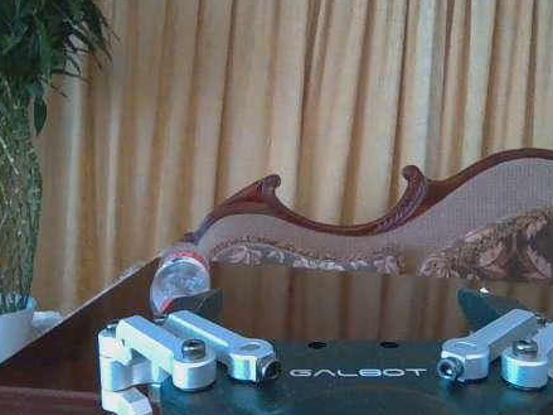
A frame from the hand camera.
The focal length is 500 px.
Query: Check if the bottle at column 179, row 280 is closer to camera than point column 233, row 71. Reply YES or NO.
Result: YES
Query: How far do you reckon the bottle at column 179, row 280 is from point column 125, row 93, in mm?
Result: approximately 2158 millimetres
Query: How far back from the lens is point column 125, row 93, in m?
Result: approximately 2.499 metres
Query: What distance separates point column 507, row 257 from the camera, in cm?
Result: approximately 167.6 centimetres
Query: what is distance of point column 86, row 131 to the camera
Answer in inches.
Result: approximately 99.4 inches
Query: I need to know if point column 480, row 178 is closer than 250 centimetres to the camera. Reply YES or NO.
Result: YES
